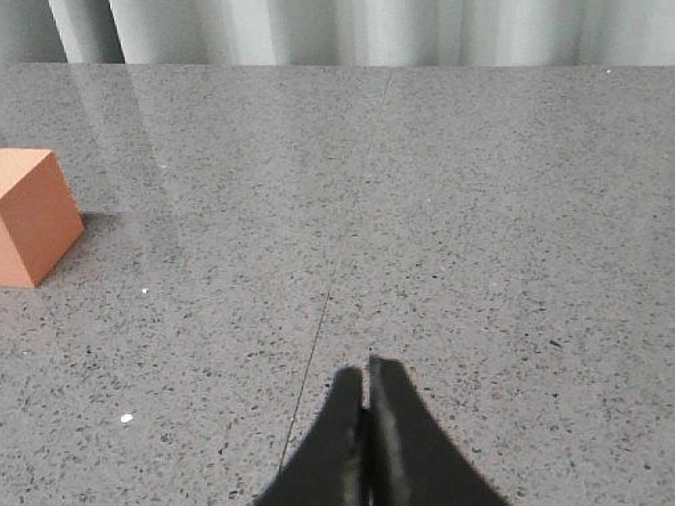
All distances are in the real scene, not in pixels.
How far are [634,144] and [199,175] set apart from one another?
0.33m

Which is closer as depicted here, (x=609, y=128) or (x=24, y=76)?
(x=609, y=128)

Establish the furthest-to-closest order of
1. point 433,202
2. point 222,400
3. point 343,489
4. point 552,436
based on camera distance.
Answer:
point 433,202 > point 222,400 > point 552,436 > point 343,489

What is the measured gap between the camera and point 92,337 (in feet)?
1.19

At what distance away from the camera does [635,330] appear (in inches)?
13.26

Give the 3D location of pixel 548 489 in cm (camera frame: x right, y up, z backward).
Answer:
(8.7, -9.7, -27.1)

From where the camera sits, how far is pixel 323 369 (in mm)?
331

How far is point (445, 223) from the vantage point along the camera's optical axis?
42.1 centimetres

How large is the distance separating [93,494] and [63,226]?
7.61 inches

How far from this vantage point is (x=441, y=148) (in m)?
0.50

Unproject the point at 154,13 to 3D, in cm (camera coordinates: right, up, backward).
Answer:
(-18.3, 24.0, -66.0)

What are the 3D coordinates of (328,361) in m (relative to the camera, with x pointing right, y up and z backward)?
(-0.004, -0.055, -0.334)

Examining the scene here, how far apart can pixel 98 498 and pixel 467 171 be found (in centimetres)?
31.5

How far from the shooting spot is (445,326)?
0.35m

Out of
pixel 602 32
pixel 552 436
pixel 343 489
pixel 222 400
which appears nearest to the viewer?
pixel 343 489

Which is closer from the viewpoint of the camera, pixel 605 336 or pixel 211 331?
pixel 605 336

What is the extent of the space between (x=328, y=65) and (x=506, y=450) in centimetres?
49.0

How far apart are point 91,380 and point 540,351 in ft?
0.74

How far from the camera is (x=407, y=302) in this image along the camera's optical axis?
36.6cm

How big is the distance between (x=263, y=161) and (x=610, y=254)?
0.26 m

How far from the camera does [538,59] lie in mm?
617

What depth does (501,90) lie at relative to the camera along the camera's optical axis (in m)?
0.57
